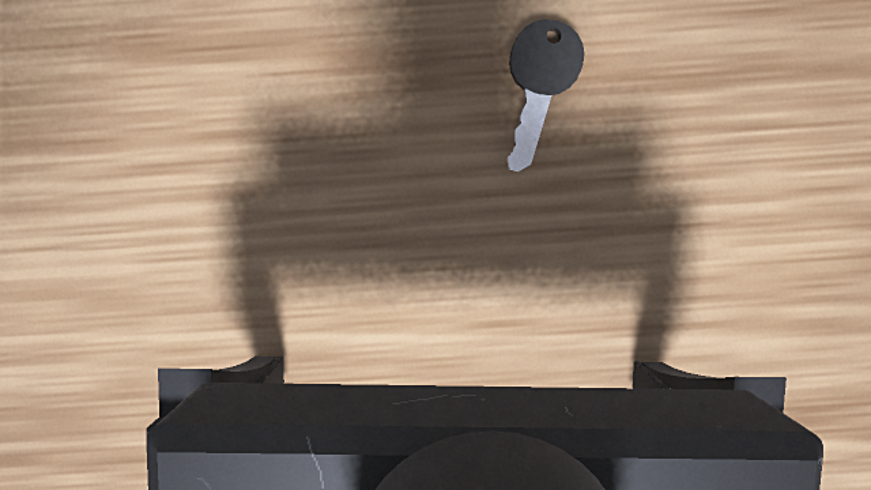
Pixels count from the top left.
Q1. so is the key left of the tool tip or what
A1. no

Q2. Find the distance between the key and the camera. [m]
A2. 0.155

